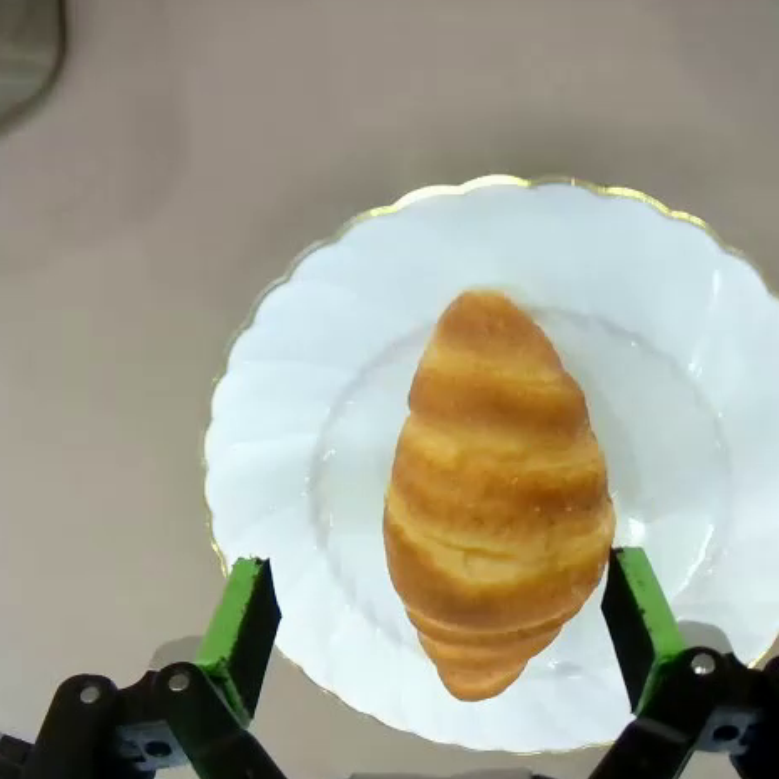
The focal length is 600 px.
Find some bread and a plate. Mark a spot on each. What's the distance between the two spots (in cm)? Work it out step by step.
Bread: pixel (495, 491), depth ≈ 15.3 cm
Plate: pixel (711, 372), depth ≈ 16.4 cm
Gap across the image ≈ 7.4 cm
Depth gap = 16.4 - 15.3 = 1.1 cm
Straight-line distance = √(gap across the image² + depth gap²) = √(7.4² + 1.1²) = 7.5 cm
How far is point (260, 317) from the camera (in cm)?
18.1
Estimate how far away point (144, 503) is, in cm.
23.6
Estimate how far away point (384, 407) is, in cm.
19.0
